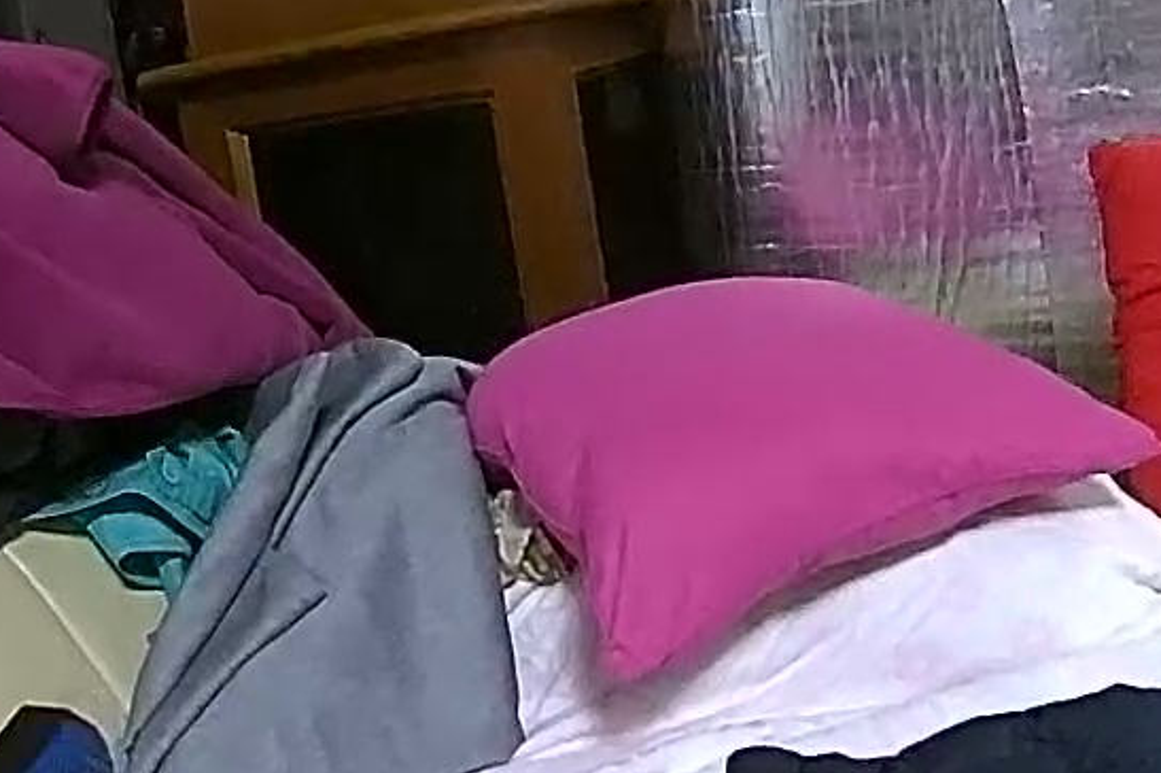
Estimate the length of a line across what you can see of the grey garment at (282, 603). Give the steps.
Physical span ≈ 22.8 cm
Edges: (163, 624), (496, 568)
Span in pixels = √((496 - 163)² + (624 - 568)²) = 338 px
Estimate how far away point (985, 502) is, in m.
0.831
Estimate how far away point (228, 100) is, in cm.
119.7
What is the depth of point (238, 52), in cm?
117.7
